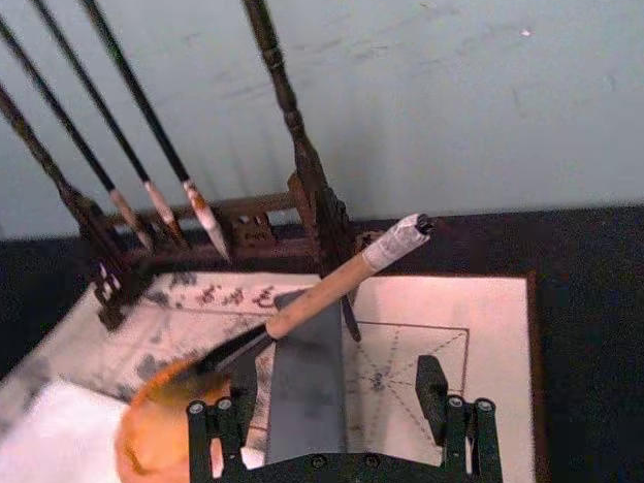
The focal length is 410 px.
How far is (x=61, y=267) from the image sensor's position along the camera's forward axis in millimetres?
588

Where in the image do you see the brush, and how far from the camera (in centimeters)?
[321, 294], 21.9 centimeters

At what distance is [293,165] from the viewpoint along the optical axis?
436mm

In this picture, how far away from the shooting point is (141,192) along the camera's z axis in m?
0.546

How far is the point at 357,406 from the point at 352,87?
26.2 centimetres

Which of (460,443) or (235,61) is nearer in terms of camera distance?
(460,443)

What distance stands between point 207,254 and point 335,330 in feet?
0.573

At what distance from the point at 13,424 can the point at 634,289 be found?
0.511 m

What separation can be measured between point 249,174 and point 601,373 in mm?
369

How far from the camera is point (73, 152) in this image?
541mm

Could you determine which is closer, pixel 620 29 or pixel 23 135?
pixel 620 29

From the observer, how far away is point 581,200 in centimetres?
35.9

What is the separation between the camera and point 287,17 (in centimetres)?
33.8

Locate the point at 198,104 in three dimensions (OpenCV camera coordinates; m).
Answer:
(-0.130, -0.144, 0.425)

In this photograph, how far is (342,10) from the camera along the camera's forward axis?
1.054ft

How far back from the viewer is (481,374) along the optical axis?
263 millimetres

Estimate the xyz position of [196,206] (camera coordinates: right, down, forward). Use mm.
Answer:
(-100, -28, 323)

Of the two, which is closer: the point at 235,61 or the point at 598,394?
the point at 598,394
